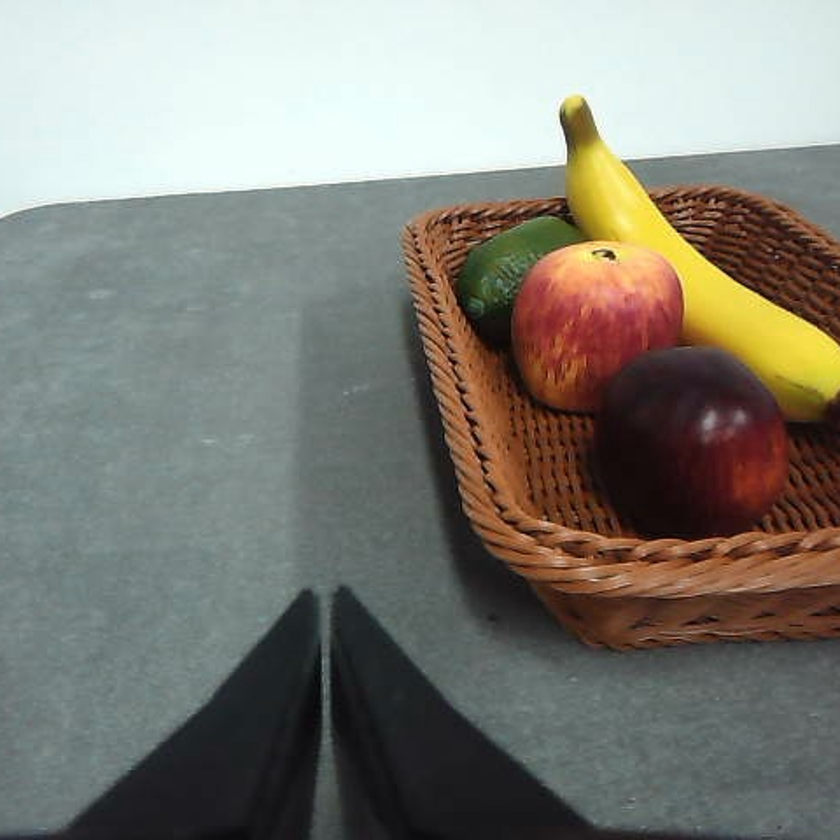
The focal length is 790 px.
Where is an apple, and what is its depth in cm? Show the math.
Pixel: (599, 301)
Opposite edges: (520, 373), (661, 257)
Size in the image = √((661 − 520)² + (373 − 257)²) = 183 px
Physical size ≈ 7.3 cm
Distance from the camera = focal length × physical size ÷ size in the image = 790 × 7.3 ÷ 183 = 31.5 cm
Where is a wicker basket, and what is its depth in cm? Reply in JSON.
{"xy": [793, 578], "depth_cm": 20.2}
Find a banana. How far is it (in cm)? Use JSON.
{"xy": [797, 359], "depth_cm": 30.9}
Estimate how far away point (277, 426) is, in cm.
38.2
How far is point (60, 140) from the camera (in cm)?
67.6
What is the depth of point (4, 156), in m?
0.682
